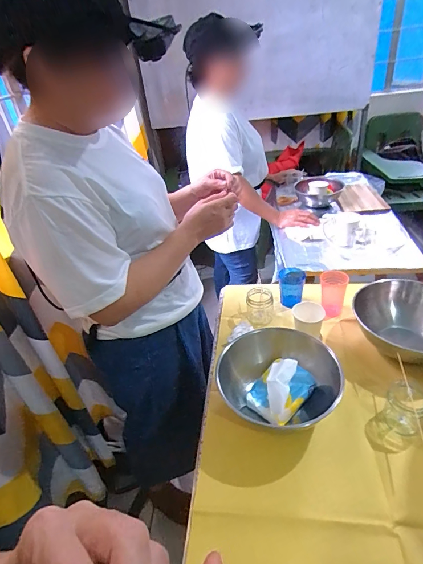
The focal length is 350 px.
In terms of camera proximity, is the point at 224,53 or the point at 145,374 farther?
the point at 224,53

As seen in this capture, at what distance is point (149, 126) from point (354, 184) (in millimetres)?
1113

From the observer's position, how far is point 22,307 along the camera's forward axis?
80.8 centimetres

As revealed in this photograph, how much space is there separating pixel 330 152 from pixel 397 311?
163.6cm

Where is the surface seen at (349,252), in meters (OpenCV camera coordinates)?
(0.430, -0.095, 1.094)

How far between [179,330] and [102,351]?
0.175 metres

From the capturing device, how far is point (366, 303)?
0.846 metres

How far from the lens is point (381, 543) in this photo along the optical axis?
522mm

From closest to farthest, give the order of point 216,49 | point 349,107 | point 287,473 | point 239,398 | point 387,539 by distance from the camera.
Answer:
point 387,539 → point 287,473 → point 239,398 → point 216,49 → point 349,107

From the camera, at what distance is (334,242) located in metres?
1.116

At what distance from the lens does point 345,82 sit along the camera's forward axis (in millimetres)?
1761

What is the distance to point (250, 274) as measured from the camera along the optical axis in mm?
1570

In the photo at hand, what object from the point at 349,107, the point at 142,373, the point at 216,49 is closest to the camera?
the point at 142,373

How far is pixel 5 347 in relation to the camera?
73.3 centimetres

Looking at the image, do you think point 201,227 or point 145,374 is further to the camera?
point 145,374

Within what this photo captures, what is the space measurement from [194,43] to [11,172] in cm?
92.8

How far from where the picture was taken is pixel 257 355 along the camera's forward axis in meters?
0.774

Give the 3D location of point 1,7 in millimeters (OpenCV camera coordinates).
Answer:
(-298, -391, 487)

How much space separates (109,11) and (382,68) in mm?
2125

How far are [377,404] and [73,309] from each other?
0.604 m

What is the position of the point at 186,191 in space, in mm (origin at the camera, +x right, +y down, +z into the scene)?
(-59, -216, 823)

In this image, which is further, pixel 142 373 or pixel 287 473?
pixel 142 373

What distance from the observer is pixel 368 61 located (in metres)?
1.695
